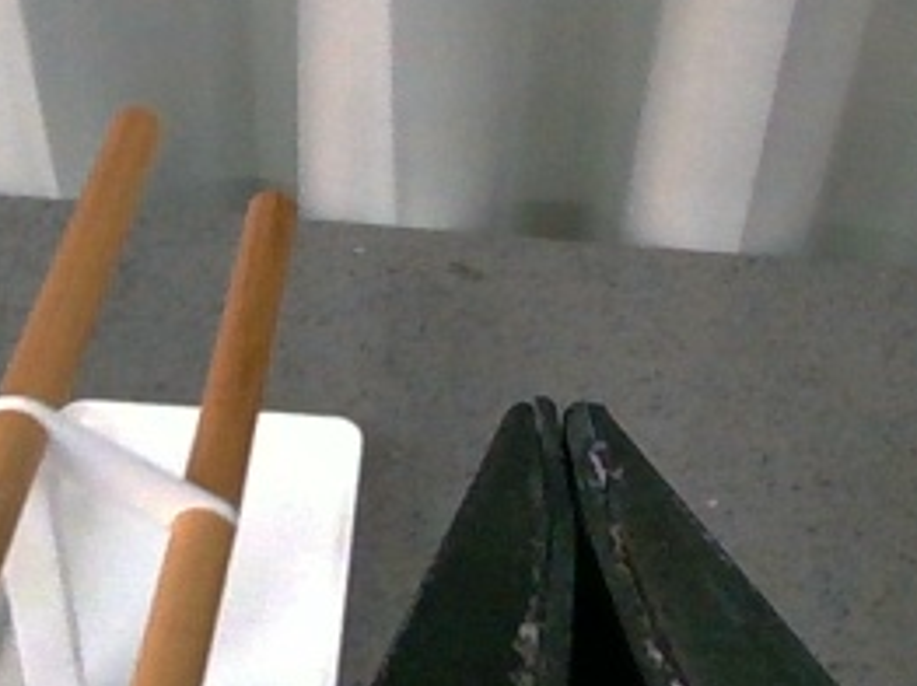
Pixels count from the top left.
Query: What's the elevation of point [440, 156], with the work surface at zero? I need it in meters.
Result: Measured up from the work surface, point [440, 156] is at 0.036 meters.
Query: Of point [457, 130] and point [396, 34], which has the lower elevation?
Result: Of point [457, 130] and point [396, 34], point [457, 130] is lower.
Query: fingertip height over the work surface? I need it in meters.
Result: To bring its tips level with the work surface, the hand must descend 0.277 meters.
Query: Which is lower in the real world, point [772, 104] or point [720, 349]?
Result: The one that's lower is point [720, 349].
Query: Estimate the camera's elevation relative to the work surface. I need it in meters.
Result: The lens's height over the work surface is 0.350 meters.
